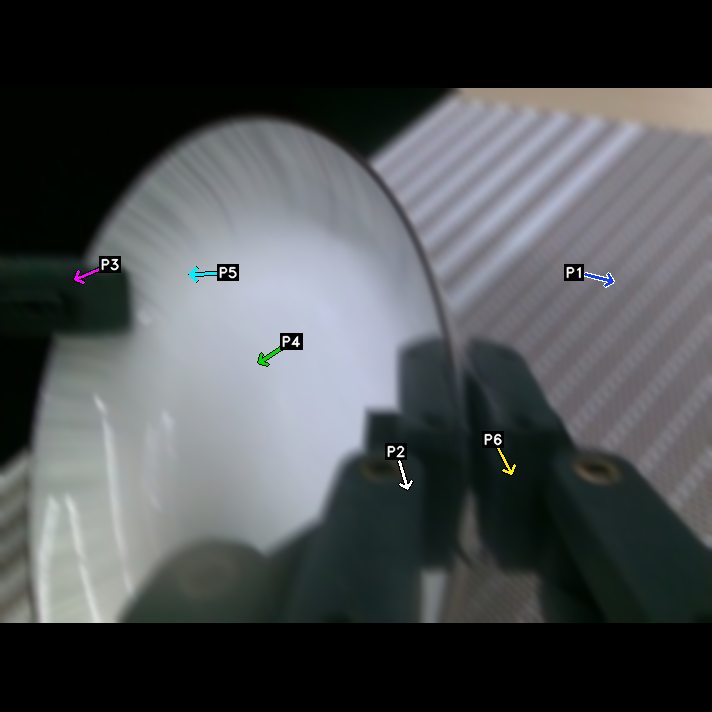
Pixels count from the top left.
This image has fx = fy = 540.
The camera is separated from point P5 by eight inches.
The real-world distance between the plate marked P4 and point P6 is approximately five inches.
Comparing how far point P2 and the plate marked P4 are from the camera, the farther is the plate marked P4.
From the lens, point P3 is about seven inches away.
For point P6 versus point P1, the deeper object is point P1.
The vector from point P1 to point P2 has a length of seven inches.
